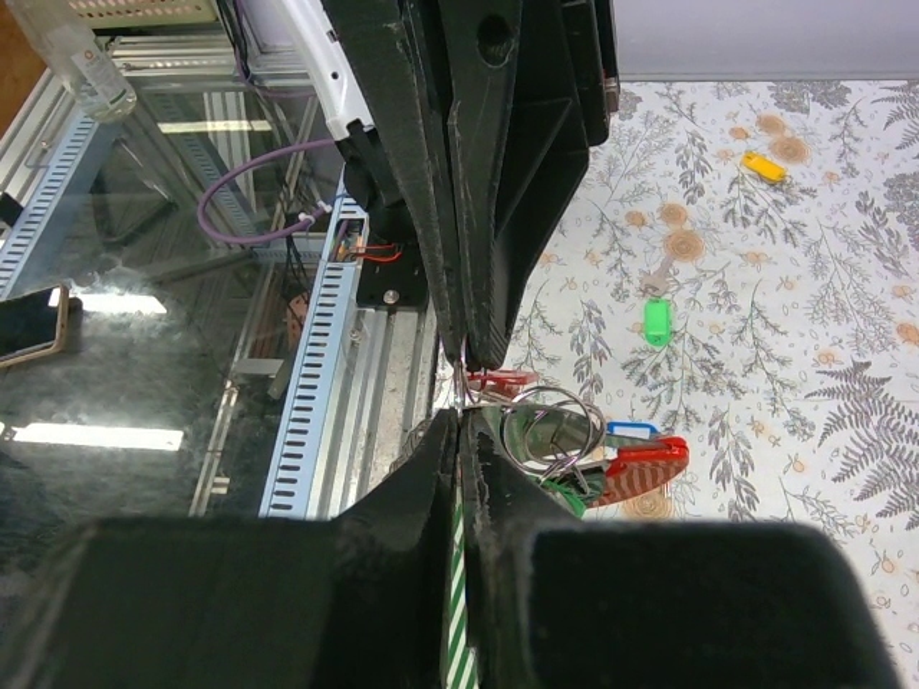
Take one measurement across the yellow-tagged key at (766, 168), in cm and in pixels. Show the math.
Real size ~ 4.8 cm
Endpoints: (744, 155), (783, 179)
Size in the image = sqrt((783 - 744)**2 + (179 - 155)**2) = 46 px
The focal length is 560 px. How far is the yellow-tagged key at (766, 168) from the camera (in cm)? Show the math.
Depth = focal length * real size / size in the image = 560 * 4.8 / 46 = 58.4 cm
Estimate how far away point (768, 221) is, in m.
0.56
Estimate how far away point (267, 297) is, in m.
0.57
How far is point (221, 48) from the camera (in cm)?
76.6
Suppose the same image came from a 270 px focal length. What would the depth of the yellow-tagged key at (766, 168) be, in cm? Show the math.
Depth = focal length * real size / size in the image = 270 * 4.8 / 46 = 28.2 cm
